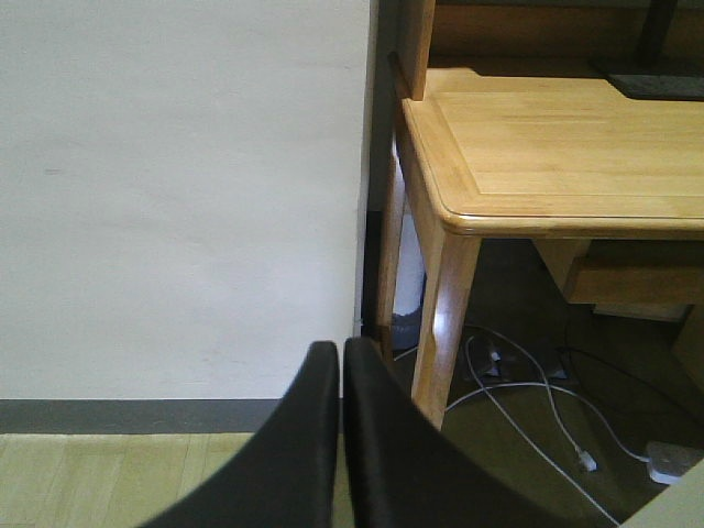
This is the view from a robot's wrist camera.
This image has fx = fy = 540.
Operator: Depth reading at the wall at (176, 197), in inches? Spell it out.
Robot: thirty inches
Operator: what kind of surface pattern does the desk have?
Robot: glossy wood grain
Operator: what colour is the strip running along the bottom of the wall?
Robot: the strip is dark grey.
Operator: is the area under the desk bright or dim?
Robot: it's pretty dim and shadowy under the desk.
